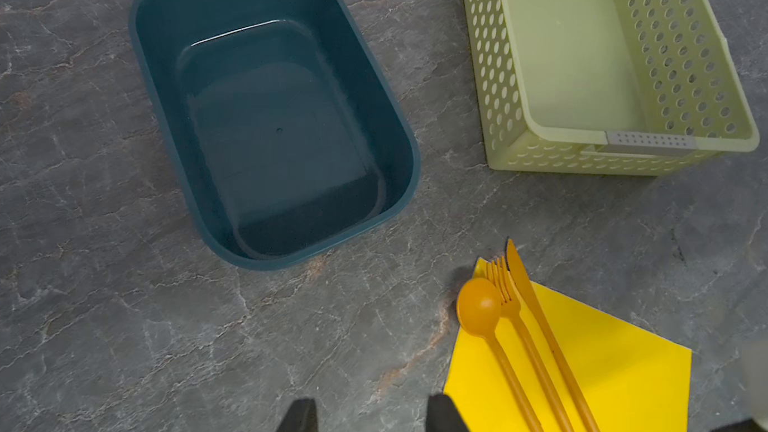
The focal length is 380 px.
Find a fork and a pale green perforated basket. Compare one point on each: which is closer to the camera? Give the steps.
Fork: pixel (498, 268), depth ≈ 32.7 cm
Pale green perforated basket: pixel (609, 87), depth ≈ 41.1 cm
Comparison: 32.7 < 41.1
Closer: fork
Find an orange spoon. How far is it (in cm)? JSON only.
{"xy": [479, 305], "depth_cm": 30.0}
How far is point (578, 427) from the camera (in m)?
0.30
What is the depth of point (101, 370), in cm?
26.8
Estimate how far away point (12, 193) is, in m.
0.30
